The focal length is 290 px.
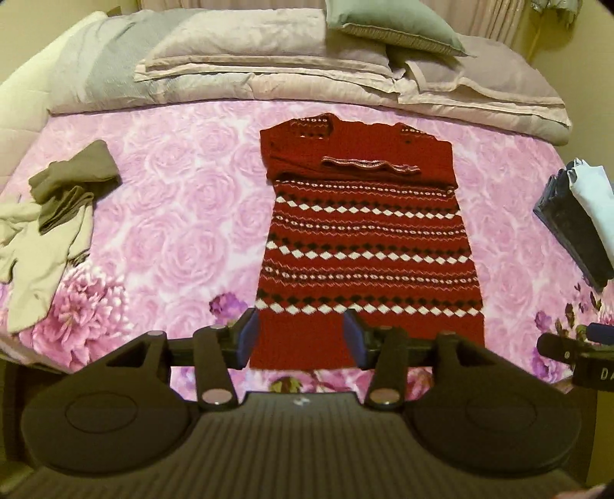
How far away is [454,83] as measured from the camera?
0.654 m

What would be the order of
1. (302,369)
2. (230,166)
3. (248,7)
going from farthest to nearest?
(248,7)
(230,166)
(302,369)

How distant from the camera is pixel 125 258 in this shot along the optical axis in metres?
0.509

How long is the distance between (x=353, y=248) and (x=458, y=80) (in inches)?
24.89

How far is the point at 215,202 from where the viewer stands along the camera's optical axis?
1.907ft

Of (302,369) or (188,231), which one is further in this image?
(188,231)

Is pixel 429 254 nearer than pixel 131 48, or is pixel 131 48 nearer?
pixel 429 254

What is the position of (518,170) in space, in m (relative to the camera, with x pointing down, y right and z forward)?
(-0.249, 0.683, 0.678)

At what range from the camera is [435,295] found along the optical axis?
481 mm

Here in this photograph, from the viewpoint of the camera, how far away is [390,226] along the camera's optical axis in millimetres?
548

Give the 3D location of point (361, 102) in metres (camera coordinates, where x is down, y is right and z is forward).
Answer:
(-0.428, 0.185, 0.745)

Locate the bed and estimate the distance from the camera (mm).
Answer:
(184, 200), 583 mm

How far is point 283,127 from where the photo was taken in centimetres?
67.9

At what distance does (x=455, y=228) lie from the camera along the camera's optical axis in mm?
548

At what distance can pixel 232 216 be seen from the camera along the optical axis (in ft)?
1.848

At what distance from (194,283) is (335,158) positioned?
1.246ft

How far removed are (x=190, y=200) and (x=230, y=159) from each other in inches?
5.69

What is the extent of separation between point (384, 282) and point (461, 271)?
0.167 metres
